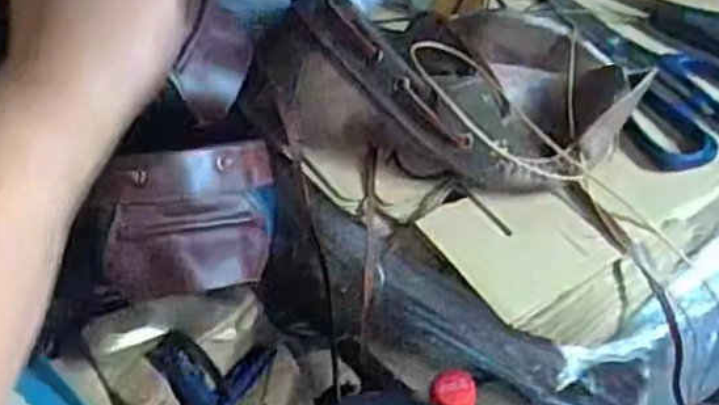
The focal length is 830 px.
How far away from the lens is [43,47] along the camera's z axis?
0.960ft

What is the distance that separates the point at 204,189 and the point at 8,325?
172 millimetres

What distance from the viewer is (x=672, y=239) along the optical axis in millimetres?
474

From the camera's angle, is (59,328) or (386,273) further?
(59,328)

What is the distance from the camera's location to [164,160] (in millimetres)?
421

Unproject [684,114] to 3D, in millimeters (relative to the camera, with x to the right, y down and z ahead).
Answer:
(191, -52, 494)

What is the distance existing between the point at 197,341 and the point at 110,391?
6.2 cm

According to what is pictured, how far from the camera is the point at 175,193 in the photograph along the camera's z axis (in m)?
0.424

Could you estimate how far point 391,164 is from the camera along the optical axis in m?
0.490

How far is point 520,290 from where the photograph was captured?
0.435 meters

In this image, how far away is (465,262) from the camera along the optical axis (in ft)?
1.463

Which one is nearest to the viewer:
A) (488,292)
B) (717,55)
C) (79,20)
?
(79,20)

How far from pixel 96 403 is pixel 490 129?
298mm

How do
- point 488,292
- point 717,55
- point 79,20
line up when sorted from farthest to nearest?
1. point 717,55
2. point 488,292
3. point 79,20

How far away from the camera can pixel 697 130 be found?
48.9 cm

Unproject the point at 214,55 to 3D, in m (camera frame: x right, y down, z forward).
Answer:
(-0.084, -0.085, 0.478)

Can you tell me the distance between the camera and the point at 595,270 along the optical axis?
444mm

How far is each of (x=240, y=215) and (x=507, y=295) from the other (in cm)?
14.9

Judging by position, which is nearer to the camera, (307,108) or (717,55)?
(307,108)

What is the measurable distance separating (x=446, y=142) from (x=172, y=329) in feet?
0.714

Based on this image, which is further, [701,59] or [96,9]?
[701,59]

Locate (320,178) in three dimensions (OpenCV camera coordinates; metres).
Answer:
(-0.022, -0.014, 0.475)

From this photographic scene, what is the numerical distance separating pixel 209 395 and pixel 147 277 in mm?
135
